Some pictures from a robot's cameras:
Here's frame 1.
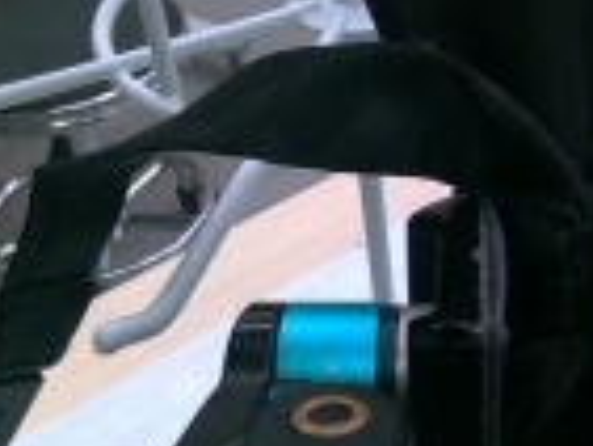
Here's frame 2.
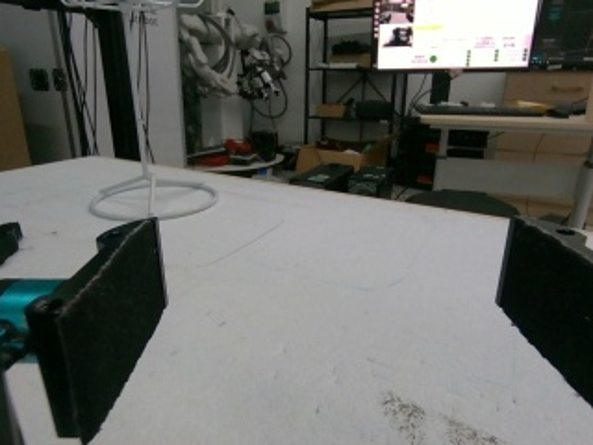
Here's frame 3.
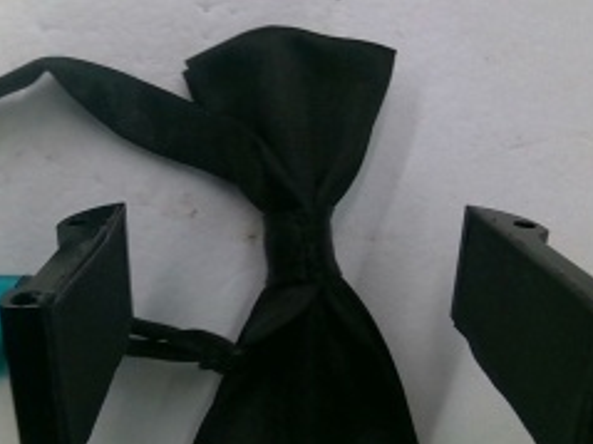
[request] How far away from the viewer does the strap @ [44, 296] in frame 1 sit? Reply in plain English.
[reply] Estimated at 137 millimeters.
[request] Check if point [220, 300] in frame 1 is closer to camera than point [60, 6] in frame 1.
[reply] Yes
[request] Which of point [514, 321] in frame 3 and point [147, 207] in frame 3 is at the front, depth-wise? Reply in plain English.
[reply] Point [514, 321] in frame 3, it seems.
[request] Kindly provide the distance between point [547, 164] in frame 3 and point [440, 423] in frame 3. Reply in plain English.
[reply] My estimate is 64 millimeters.
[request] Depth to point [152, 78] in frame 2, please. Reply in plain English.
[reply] Estimated at 2160 millimeters.
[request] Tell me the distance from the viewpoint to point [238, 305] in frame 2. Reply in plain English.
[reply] Close to 251 millimeters.
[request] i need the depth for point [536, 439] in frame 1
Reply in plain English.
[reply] Point [536, 439] in frame 1 sits about 89 millimeters away.
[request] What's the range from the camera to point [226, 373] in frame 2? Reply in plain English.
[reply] Depth: 193 millimeters.
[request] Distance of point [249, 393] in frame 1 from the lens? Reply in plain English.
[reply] About 82 millimeters from the camera.
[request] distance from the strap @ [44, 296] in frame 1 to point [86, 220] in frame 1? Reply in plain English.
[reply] approx 13 millimeters
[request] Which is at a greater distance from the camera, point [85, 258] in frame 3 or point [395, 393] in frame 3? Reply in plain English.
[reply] It would be point [395, 393] in frame 3.
